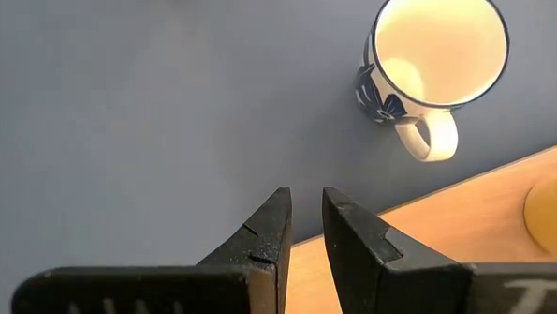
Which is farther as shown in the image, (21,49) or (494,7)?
(21,49)

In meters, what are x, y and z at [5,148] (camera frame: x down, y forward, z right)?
(-0.009, 0.315, -0.280)

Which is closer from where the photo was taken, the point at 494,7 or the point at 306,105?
the point at 494,7

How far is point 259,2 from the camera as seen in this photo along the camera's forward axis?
1.050ft

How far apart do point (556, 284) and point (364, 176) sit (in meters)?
0.257

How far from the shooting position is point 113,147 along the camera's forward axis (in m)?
0.307

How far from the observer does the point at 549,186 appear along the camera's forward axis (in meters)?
0.219

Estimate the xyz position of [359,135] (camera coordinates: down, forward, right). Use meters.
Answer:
(-0.021, 0.293, 0.078)

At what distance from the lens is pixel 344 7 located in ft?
1.027

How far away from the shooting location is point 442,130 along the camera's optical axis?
194mm

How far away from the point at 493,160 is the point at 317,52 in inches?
7.79

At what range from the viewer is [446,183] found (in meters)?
0.282

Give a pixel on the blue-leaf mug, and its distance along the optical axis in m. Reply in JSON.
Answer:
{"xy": [435, 54], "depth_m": 0.236}

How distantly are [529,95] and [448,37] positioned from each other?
0.145 meters

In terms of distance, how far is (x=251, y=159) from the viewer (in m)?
0.297

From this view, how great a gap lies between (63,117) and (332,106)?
275 mm

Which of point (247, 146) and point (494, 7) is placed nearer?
point (494, 7)

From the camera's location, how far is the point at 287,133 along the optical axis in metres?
0.298
